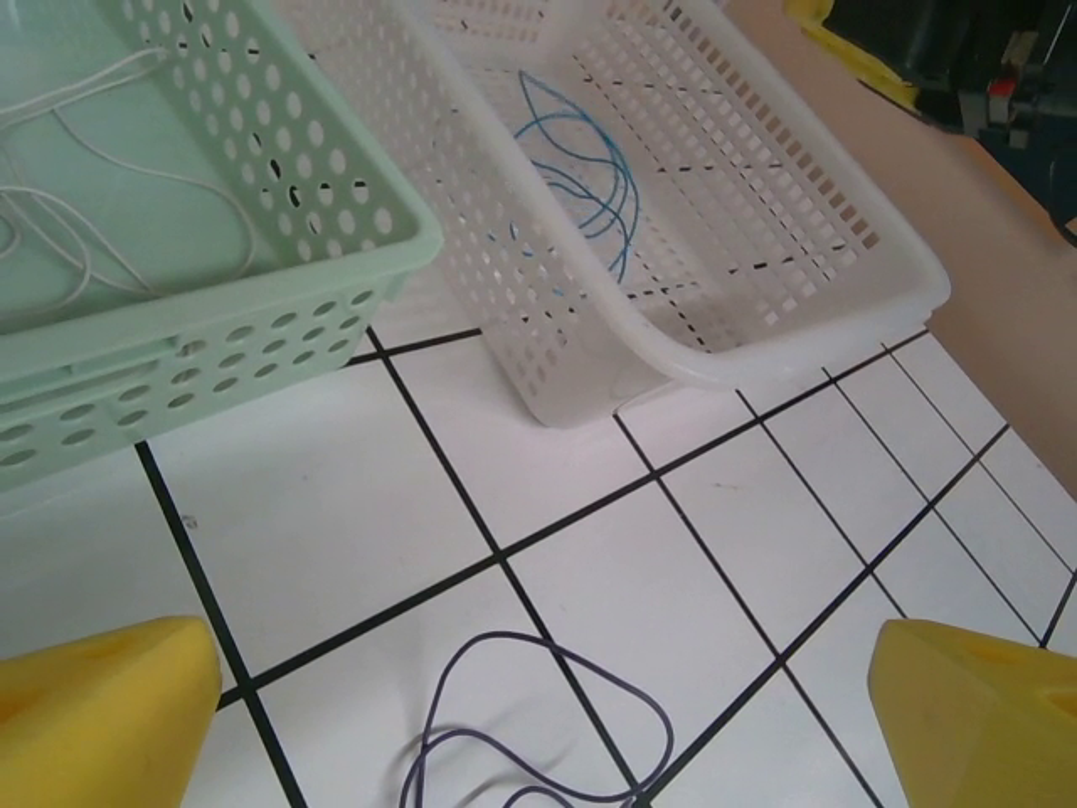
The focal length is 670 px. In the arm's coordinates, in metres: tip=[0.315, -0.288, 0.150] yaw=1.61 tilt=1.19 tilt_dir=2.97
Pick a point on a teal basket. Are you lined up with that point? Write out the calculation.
Teal basket: pixel (106, 371)
Where the gripper would land, going straight down: (316, 793)
Offset right in the image ≈ -0.083 m
Offset up in the image ≈ 0.076 m
Image right, in the arm's axes = (cos(yaw), sin(yaw)) = (cos(1.61), sin(1.61)) = (-0.039, 0.999)
Image up, in the arm's axes = (-sin(yaw), cos(yaw)) = (-0.999, -0.039)
Move = offset right * image right + offset up * image up = -0.083 * (-0.039, 0.999) + 0.076 * (-0.999, -0.039) = (-0.073, -0.086) m
Target = tip + move = (0.315, -0.288) + (-0.073, -0.086) = (0.242, -0.374) m
Distance to move = sqrt((-0.073)^2 + (-0.086)^2) = 0.113 m
Lined up (within 0.02 m)? 0.113 >= 0.02, so no
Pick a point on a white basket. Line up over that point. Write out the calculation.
White basket: pixel (776, 261)
Where the gripper would land, going straight down: (316, 793)
Offset right in the image ≈ 0.212 m
Offset up in the image ≈ 0.300 m
Image right, in the arm's axes = (cos(yaw), sin(yaw)) = (cos(1.61), sin(1.61)) = (-0.039, 0.999)
Image up, in the arm's axes = (-sin(yaw), cos(yaw)) = (-0.999, -0.039)
Move = offset right * image right + offset up * image up = 0.212 * (-0.039, 0.999) + 0.300 * (-0.999, -0.039) = (-0.308, 0.200) m
Target = tip + move = (0.315, -0.288) + (-0.308, 0.200) = (0.007, -0.088) m
Distance to move = sqrt((-0.308)^2 + 0.200^2) = 0.367 m
Lined up before the move (within 0.02 m)? 0.367 >= 0.02, so no
